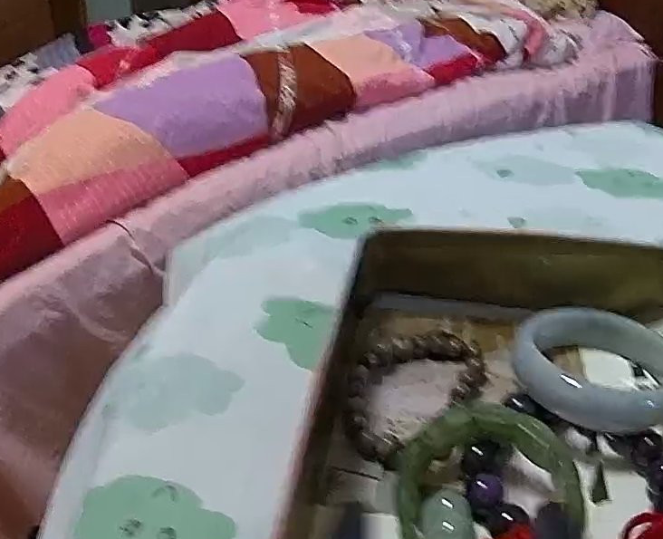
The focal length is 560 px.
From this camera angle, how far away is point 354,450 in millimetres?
189

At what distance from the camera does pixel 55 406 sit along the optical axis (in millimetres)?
686

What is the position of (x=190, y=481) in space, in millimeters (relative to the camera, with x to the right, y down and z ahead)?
(-53, 72, 185)

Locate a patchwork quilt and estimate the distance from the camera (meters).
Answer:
(262,96), 0.873 meters

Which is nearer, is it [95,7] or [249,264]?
[249,264]

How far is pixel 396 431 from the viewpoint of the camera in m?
0.195

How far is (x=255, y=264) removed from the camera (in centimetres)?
29.9

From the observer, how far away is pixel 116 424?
0.217m

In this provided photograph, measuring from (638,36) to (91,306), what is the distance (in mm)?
1641

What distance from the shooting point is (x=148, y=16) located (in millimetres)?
1957

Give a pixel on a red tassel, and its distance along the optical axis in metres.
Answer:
(648, 535), 0.116 metres

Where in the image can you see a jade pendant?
(446, 521)

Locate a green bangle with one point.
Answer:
[488,423]

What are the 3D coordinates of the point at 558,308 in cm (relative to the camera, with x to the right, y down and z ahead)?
(10.2, 1.6, 23.8)

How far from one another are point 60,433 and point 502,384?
68.9cm

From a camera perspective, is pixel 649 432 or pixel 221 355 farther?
pixel 221 355

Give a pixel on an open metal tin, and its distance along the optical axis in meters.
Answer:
[533,242], 0.225 meters

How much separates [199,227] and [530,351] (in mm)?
644

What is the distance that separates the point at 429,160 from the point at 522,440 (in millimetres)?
265

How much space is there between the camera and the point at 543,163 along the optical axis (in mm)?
372

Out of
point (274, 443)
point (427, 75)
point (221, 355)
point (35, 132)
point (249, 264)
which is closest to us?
point (274, 443)

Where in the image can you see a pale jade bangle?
[597,406]

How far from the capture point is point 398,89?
102.0 centimetres
